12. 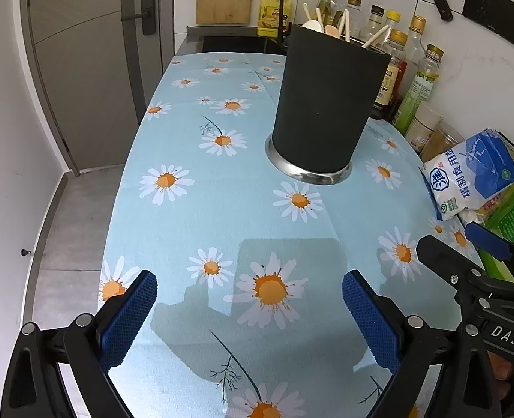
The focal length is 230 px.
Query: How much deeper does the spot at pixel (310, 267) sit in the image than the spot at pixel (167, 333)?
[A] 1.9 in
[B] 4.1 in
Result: A
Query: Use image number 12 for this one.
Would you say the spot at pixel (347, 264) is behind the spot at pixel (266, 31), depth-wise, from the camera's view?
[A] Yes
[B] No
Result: B
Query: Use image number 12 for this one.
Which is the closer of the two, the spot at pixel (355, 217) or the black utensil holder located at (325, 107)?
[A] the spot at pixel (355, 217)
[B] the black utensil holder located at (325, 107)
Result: B
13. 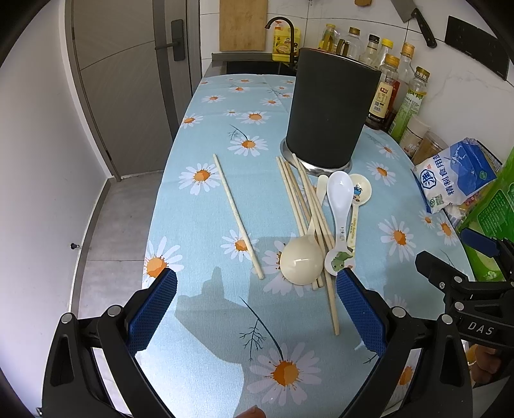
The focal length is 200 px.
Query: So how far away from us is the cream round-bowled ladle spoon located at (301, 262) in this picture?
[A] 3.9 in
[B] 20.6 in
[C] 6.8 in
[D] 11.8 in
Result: C
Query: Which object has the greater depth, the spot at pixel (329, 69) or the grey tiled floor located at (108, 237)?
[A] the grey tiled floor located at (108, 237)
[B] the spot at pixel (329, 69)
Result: A
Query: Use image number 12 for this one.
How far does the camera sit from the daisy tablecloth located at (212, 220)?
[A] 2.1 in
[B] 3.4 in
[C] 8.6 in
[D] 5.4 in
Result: C
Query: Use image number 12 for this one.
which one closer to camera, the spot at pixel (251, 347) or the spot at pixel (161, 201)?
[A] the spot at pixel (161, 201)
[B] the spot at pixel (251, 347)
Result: B
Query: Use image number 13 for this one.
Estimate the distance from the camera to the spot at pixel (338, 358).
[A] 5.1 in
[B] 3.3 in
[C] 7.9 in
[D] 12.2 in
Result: A
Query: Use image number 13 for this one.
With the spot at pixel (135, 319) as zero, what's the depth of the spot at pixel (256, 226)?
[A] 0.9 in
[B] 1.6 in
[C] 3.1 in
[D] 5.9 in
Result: D
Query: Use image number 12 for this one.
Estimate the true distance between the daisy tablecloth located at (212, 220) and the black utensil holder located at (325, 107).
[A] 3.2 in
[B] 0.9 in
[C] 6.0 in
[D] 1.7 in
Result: C
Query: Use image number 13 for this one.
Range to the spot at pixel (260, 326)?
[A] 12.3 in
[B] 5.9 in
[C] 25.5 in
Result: B
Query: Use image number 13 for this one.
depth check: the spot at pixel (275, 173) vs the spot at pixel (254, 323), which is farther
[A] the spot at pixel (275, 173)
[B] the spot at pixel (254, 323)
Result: A
